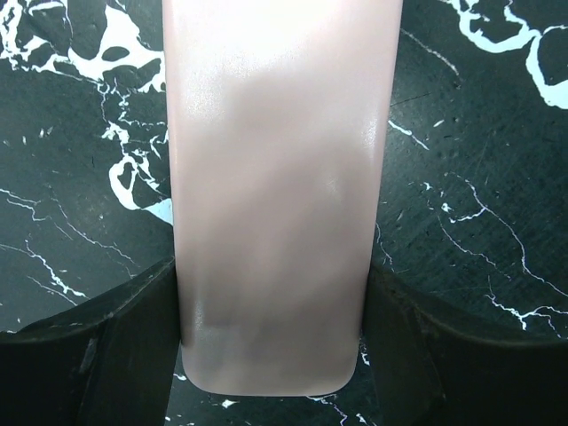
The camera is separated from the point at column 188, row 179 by 4.4 inches.
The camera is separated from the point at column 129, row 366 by 3.1 inches.
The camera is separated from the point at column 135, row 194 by 5.6 inches.
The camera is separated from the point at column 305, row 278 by 4.7 inches.
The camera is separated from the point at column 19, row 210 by 5.7 inches.
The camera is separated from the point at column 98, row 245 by 5.9 inches.
